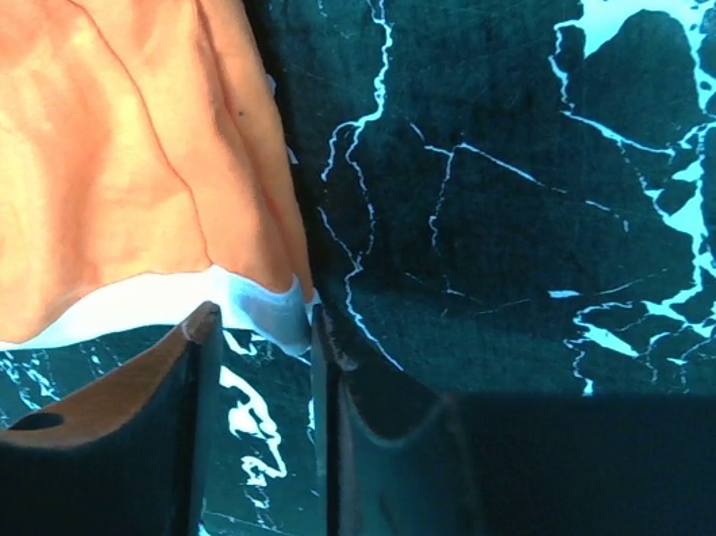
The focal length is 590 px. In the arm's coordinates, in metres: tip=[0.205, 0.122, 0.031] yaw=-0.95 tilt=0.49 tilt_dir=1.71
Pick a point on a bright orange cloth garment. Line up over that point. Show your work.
Bright orange cloth garment: pixel (0, 64)
Spot straight below the gripper: (267, 307)
Error right in the image ≈ -0.067 m
Error up in the image ≈ 0.055 m
Image right, in the arm's axes = (cos(yaw), sin(yaw)) = (cos(-0.95), sin(-0.95)) = (0.582, -0.813)
Image up, in the arm's axes = (-sin(yaw), cos(yaw)) = (0.813, 0.582)
Move = error right × image right + error up × image up = -0.067 × (0.582, -0.813) + 0.055 × (0.813, 0.582) = (0.006, 0.086) m
New position = tip + move = (0.205, 0.122) + (0.006, 0.086) = (0.211, 0.208) m
Length of the move = √(0.006² + 0.086²) = 0.086 m
Lined up to begin with (within 0.02 m)? 0.086 ≥ 0.02, so no
